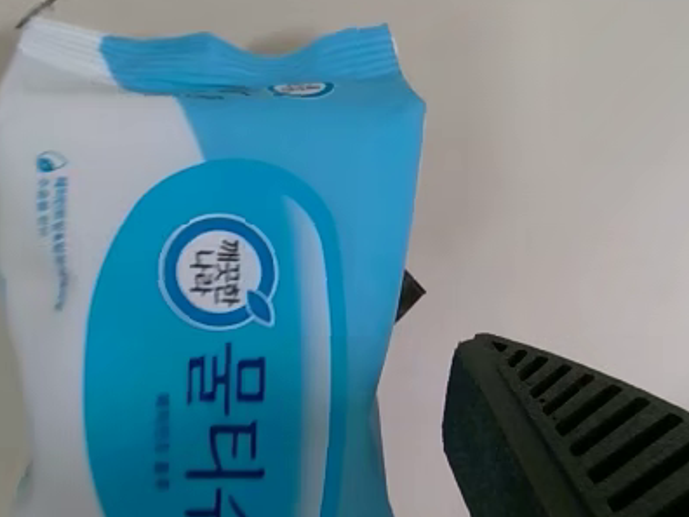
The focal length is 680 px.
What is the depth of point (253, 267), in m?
0.12
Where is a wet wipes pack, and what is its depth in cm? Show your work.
Location: (204, 195)
Edges: (22, 372), (379, 379)
Span in pixels = sqrt((379 - 22)**2 + (379 - 372)**2) = 357 px
Real span ~ 6.2 cm
Depth = focal length * real span / span in pixels = 680 * 6.2 / 357 = 11.8 cm
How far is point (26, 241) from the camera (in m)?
0.12
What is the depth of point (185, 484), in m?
0.12
